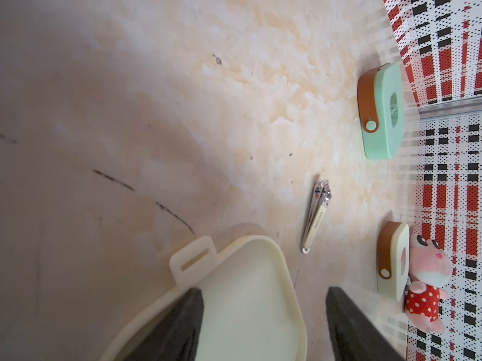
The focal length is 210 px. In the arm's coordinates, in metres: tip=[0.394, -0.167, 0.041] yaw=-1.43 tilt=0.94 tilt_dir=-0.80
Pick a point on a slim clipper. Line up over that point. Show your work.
Slim clipper: at (314, 217)
Spot straight below the gripper: (228, 281)
Offset right in the picture ≈ 0.082 m
Offset up in the picture ≈ 0.026 m
Picture right, in the arm's axes = (cos(yaw), sin(yaw)) = (cos(-1.43), sin(-1.43)) = (0.140, -0.990)
Picture up, in the arm's axes = (-sin(yaw), cos(yaw)) = (0.990, 0.140)
Move = offset right * picture right + offset up * picture up = 0.082 * (0.140, -0.990) + 0.026 * (0.990, 0.140) = (0.037, -0.078) m
Target = tip + move = (0.394, -0.167) + (0.037, -0.078) = (0.431, -0.245) m
Distance to move = sqrt(0.037^2 + (-0.078)^2) = 0.086 m
Lined up before moving (within 0.02 m)? 0.086 >= 0.02, so no
